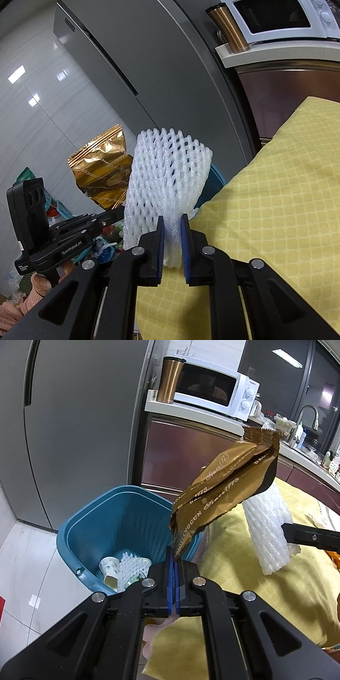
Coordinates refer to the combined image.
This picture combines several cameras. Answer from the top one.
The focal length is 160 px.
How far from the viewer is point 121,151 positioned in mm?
155

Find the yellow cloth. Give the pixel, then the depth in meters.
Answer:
[301,183], 0.128 meters

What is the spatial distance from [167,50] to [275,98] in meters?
0.402

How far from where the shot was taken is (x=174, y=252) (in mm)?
115

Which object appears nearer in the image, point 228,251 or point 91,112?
point 228,251

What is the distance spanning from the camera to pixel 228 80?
49.3 centimetres

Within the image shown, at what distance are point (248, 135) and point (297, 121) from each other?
467mm

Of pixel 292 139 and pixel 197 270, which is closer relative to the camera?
pixel 197 270

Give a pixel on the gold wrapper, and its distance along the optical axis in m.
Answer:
(103, 172), 0.161 m

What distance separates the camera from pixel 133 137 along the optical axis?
1.251 metres

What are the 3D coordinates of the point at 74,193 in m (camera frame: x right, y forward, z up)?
(-0.744, 1.081, -0.169)

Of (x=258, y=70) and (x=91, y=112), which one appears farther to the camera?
(x=91, y=112)

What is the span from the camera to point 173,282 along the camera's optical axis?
5.24 inches

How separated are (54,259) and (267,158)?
28.0 cm

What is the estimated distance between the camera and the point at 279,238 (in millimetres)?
109

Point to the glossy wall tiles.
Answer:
(21, 110)

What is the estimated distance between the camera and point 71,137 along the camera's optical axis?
3.302 ft

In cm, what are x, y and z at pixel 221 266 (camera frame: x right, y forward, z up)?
(2.3, 6.0, -4.3)

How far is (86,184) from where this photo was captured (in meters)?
0.161

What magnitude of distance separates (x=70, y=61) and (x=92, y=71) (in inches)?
12.07
